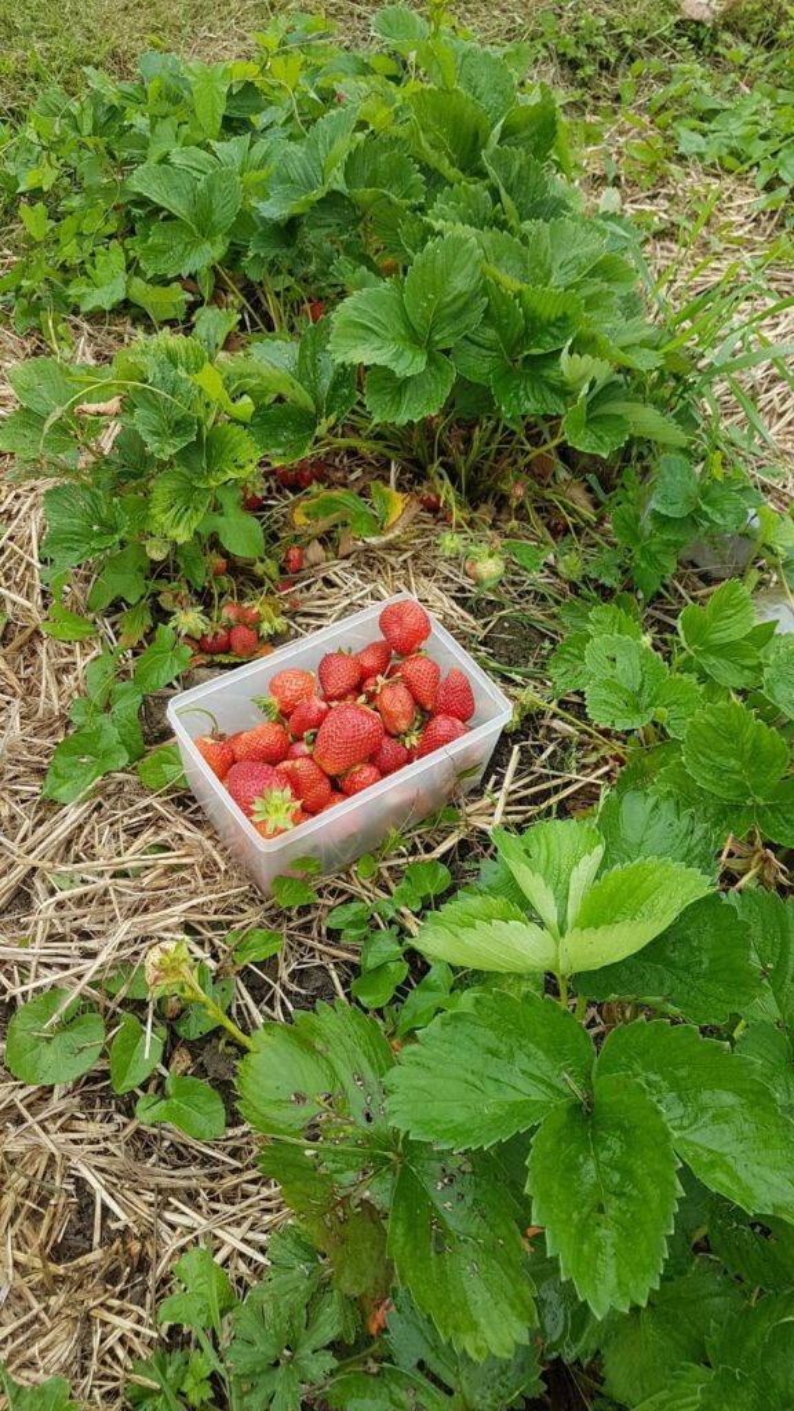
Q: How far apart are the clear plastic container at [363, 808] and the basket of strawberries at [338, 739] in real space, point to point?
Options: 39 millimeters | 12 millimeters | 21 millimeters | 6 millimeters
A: 39 millimeters
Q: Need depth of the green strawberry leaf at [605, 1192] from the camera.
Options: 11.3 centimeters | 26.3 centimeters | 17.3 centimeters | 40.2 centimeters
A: 40.2 centimeters
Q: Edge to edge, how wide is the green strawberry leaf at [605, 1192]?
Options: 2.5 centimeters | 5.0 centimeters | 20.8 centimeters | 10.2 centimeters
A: 5.0 centimeters
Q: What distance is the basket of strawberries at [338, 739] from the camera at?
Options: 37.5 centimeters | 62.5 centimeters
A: 62.5 centimeters
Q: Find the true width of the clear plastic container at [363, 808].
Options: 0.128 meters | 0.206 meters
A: 0.128 meters
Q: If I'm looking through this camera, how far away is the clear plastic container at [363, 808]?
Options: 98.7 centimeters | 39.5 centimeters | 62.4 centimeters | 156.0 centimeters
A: 62.4 centimeters
